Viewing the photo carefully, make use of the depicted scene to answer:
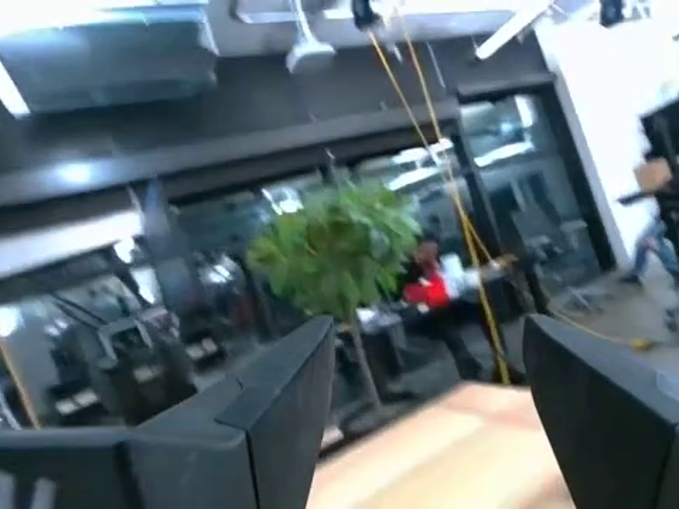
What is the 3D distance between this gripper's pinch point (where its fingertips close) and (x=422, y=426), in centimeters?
31.9

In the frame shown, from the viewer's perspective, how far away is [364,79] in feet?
11.560

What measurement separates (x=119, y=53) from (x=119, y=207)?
1097mm

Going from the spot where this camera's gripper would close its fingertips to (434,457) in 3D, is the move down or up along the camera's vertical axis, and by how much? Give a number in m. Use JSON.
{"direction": "down", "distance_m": 0.130}

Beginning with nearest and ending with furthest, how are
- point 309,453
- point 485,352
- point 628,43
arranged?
point 309,453
point 485,352
point 628,43

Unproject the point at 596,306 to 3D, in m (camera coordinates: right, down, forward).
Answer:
(2.413, 0.486, 4.053)

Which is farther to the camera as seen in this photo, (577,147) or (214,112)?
(577,147)

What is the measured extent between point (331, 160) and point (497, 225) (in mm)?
1523

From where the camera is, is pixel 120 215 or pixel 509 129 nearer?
pixel 120 215

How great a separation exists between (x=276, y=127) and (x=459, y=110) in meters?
1.539

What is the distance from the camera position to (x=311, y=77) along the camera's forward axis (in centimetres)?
338.1

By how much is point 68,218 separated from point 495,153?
125.64 inches

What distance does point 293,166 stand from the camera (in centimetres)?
329.7

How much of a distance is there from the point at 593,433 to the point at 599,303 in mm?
4702

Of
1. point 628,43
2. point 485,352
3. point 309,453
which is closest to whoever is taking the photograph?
point 309,453

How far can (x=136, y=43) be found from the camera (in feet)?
7.771

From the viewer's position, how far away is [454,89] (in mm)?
3712

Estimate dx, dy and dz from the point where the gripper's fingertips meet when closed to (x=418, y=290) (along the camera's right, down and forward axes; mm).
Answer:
(446, 194, 2575)

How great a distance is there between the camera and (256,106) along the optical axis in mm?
3243

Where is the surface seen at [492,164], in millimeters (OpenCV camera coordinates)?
(1318, -772, 3805)

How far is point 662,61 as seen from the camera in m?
3.396

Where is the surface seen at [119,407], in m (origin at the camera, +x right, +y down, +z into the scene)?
(-0.244, 0.172, 0.542)

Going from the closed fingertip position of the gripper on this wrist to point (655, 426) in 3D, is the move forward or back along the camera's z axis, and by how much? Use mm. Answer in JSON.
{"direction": "back", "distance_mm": 50}

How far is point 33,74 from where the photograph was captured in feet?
7.360

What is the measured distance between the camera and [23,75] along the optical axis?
2.230 metres

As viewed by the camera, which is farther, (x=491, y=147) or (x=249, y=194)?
(x=491, y=147)

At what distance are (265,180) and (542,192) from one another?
241.2 centimetres
